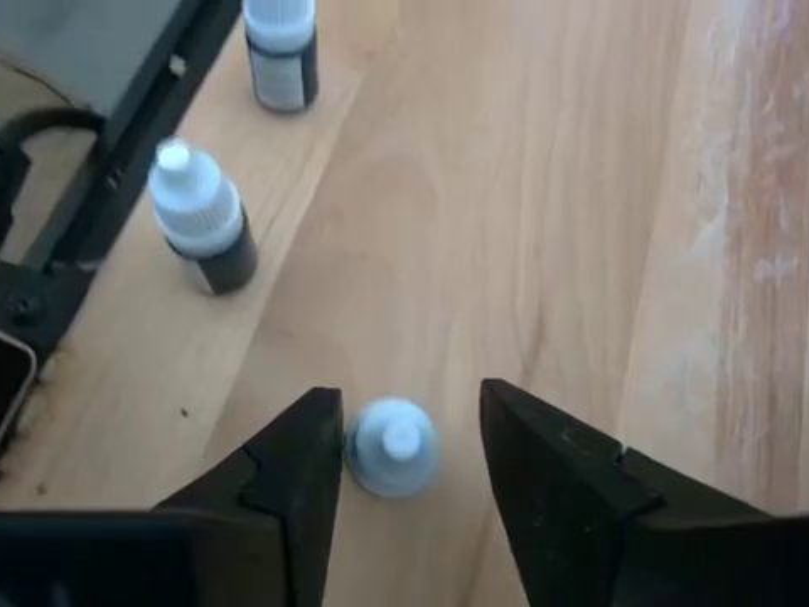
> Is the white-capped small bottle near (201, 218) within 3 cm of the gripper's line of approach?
nope
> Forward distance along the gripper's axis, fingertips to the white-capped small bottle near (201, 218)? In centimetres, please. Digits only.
1.1
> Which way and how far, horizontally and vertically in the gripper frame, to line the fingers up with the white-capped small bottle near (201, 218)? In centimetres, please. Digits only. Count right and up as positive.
[-4.2, 3.4]
